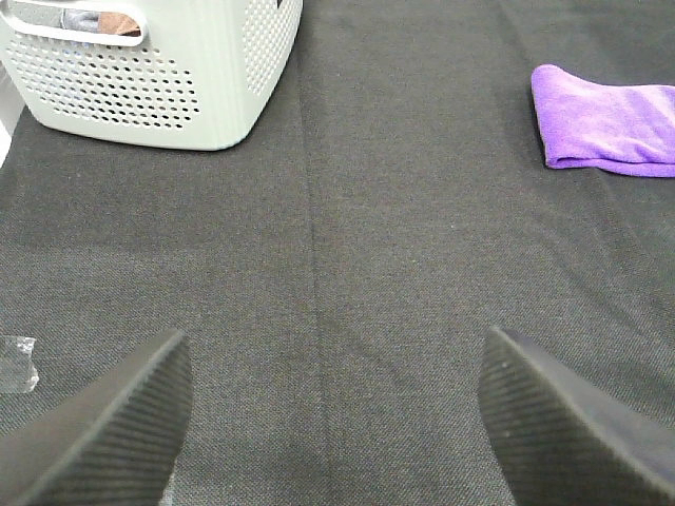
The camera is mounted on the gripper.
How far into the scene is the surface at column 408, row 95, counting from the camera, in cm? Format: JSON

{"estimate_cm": 57.4}

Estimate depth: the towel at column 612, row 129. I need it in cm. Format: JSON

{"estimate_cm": 52.1}

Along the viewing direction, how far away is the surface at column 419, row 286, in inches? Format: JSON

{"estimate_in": 16.1}

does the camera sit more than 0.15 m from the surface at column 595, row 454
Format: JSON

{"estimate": false}

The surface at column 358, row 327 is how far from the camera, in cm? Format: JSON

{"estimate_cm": 38.5}

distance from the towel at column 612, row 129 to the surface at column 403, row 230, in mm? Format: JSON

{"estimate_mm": 249}

